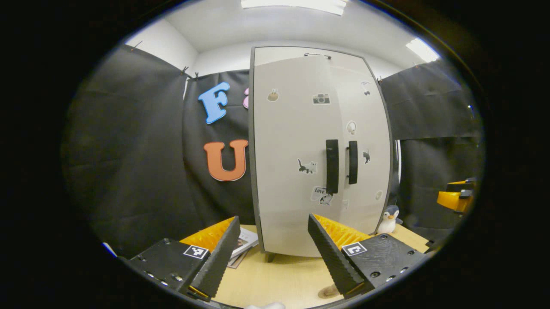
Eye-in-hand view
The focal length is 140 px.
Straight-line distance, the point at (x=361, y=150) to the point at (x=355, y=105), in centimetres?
~17.0 centimetres

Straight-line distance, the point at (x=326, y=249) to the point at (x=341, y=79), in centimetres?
~51.9 centimetres

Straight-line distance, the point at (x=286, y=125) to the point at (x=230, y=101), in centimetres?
~71.5 centimetres

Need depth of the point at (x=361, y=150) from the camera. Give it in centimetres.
~37.5 centimetres

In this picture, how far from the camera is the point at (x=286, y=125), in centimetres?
~36.5 centimetres

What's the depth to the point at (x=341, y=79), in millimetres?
~366 millimetres

